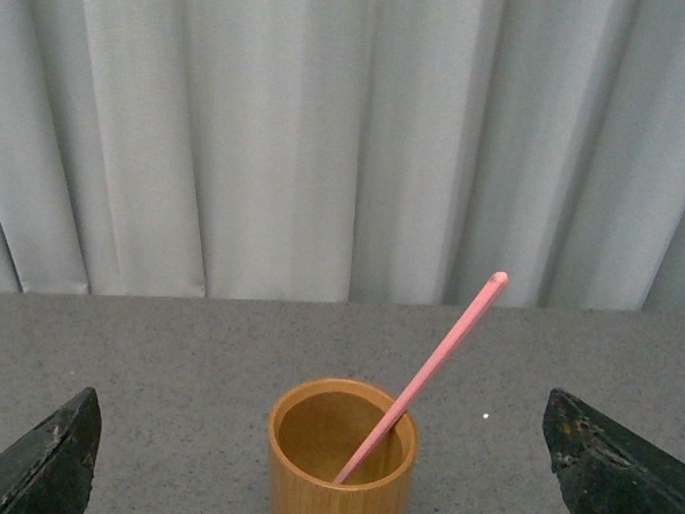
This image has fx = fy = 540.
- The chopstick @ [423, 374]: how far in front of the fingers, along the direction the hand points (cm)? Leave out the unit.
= 15.5
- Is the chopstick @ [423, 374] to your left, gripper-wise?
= no
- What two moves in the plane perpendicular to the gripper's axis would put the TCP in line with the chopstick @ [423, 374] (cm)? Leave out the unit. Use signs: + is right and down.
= (7.7, 12.2)
